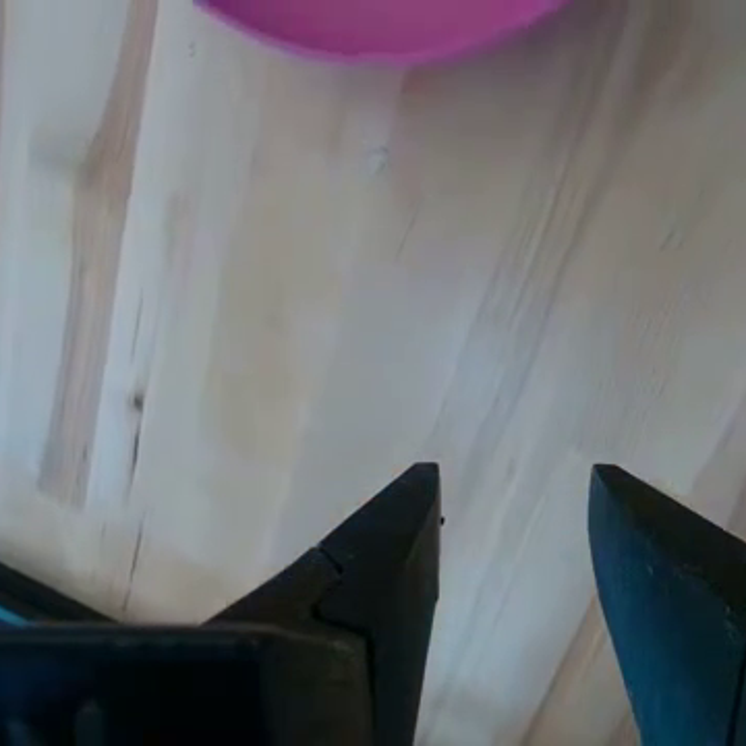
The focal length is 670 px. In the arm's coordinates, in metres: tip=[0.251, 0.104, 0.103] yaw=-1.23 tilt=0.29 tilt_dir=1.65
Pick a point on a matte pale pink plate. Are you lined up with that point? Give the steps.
Matte pale pink plate: at (400, 32)
Going straight down, the gripper lands at: (593, 343)
Offset right in the picture ~ -0.054 m
Offset up in the picture ~ 0.090 m
Picture right, in the arm's axes = (cos(yaw), sin(yaw)) = (cos(-1.23), sin(-1.23)) = (0.334, -0.942)
Picture up, in the arm's axes = (-sin(yaw), cos(yaw)) = (0.942, 0.334)
Move = offset right * picture right + offset up * picture up = -0.054 * (0.334, -0.942) + 0.090 * (0.942, 0.334) = (0.067, 0.081) m
Target = tip + move = (0.251, 0.104) + (0.067, 0.081) = (0.318, 0.185) m
Length of the move = sqrt(0.067**2 + 0.081**2) = 0.105 m
Lined up (within 0.02 m)? 0.105 >= 0.02, so no
